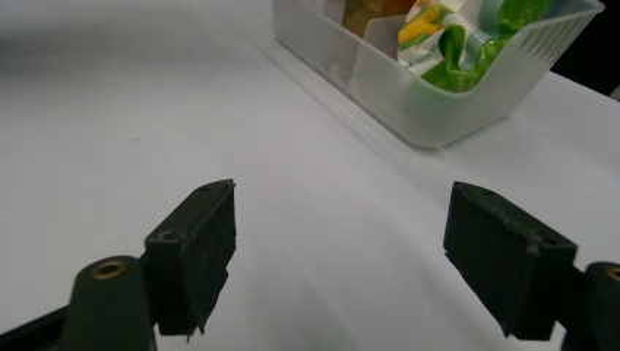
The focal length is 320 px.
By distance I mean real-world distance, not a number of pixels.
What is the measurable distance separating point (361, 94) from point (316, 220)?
0.383ft

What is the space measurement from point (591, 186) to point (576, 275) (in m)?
0.211

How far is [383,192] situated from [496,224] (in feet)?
0.387

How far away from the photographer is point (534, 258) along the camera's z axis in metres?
0.066

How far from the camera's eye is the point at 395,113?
22.2 cm

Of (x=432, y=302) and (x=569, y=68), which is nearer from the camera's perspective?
(x=432, y=302)

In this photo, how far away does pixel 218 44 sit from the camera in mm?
308

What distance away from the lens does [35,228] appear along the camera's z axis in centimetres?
15.4

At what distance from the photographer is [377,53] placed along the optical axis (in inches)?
8.37

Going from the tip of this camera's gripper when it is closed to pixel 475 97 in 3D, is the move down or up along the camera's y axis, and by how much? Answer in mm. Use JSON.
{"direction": "up", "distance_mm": 54}

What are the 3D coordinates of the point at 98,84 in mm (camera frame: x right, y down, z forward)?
(-163, -70, 244)

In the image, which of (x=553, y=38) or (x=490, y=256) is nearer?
(x=490, y=256)

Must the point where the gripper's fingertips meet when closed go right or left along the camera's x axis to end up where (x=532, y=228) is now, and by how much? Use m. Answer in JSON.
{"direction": "right", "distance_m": 0.041}

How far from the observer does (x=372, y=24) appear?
0.221 meters

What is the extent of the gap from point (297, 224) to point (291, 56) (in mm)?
195

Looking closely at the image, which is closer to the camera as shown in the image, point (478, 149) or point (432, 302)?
point (432, 302)

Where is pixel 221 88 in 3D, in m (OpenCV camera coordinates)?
(-0.071, -0.070, 0.257)

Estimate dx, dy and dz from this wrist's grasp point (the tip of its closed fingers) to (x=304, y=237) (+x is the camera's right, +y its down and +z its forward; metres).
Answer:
(-0.011, 0.026, 0.055)

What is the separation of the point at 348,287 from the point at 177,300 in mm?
99

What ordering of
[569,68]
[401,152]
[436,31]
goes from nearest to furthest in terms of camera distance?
1. [436,31]
2. [401,152]
3. [569,68]

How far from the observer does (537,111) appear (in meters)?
0.285

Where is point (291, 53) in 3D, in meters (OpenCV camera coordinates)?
(-0.018, -0.119, 0.310)

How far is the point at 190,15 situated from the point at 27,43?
150 mm

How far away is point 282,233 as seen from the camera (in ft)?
0.548

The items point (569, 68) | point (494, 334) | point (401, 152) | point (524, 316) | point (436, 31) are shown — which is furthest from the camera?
point (569, 68)

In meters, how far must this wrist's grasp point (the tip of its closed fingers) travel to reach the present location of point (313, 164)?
0.095

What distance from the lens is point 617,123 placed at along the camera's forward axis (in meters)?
0.287
